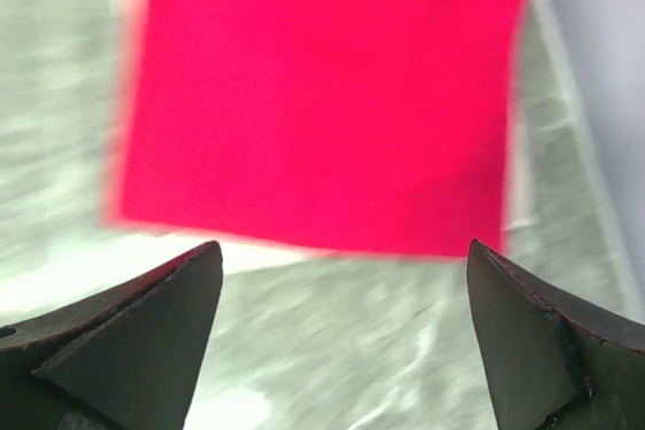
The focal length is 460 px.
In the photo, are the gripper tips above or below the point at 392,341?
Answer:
In the photo, the gripper tips are above the point at 392,341.
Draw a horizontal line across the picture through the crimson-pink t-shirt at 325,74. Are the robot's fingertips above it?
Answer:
No.
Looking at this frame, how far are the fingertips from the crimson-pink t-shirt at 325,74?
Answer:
17.3 cm in a straight line.
